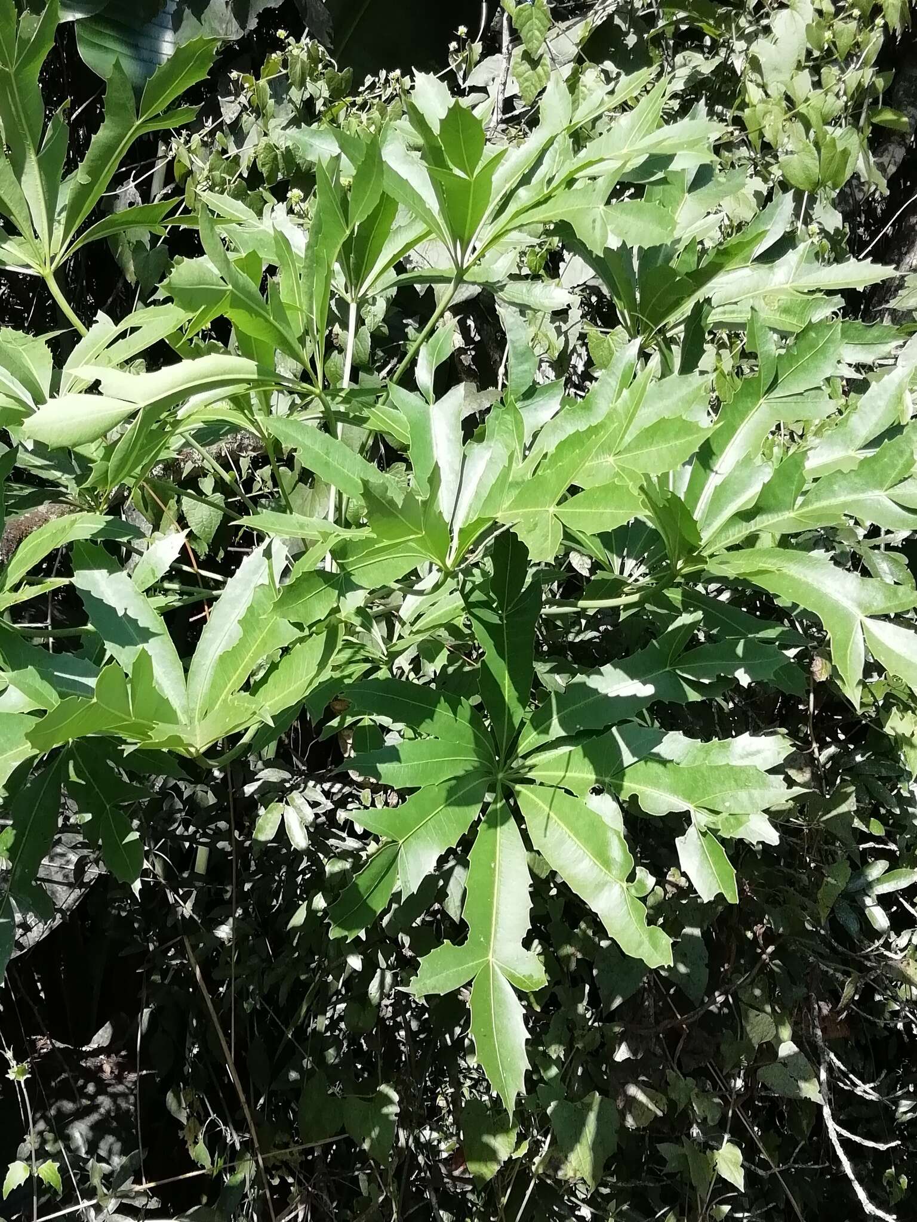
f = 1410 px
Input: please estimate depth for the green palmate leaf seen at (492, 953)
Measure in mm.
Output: 924 mm
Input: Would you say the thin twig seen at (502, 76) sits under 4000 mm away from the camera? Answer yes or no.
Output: Yes
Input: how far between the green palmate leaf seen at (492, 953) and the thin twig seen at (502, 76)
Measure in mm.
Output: 1028 mm
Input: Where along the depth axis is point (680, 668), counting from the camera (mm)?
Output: 1001 mm
